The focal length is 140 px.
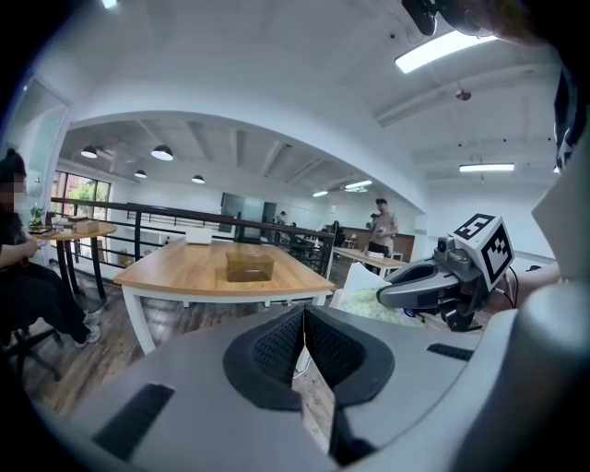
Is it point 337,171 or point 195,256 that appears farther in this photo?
point 337,171

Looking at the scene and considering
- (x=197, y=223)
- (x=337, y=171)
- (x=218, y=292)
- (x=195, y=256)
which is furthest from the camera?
(x=197, y=223)

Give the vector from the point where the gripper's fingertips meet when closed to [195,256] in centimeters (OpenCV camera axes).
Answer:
(-65.6, 6.9, 63.7)

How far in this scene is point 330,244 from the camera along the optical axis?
7.063 ft

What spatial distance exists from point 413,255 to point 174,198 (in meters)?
10.104

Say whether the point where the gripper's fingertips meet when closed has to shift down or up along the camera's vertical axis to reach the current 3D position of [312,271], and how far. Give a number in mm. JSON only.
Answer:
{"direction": "down", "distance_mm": 183}

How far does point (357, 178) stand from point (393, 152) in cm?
245.9

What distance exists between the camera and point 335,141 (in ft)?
6.233

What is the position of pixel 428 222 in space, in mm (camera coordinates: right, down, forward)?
(4023, -458, 3483)

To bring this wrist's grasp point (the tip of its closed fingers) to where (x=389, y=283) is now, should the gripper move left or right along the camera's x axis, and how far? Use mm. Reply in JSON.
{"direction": "right", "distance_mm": 124}

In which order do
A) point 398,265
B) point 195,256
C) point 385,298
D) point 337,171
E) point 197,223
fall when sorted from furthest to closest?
1. point 197,223
2. point 337,171
3. point 398,265
4. point 195,256
5. point 385,298

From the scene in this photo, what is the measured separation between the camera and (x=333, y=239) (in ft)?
7.059

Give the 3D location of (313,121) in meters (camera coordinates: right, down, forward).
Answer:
(0.202, -1.726, 1.722)

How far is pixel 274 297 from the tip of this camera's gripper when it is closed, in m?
0.560

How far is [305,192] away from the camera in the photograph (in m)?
6.327

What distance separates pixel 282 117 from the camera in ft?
5.027

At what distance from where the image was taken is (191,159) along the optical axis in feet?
16.343

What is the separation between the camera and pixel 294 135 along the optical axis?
1.626m

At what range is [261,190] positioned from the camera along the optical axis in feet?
21.530

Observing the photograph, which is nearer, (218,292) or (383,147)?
(218,292)

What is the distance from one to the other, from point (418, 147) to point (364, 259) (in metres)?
3.385

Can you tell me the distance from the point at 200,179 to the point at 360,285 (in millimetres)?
6940

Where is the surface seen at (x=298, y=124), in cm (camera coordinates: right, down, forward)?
(-2.9, -155.9, 163.2)

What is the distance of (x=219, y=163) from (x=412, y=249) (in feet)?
28.463

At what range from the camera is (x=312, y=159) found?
15.645 ft

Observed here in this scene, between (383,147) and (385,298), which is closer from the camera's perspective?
(385,298)

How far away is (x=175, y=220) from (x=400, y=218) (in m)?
9.994
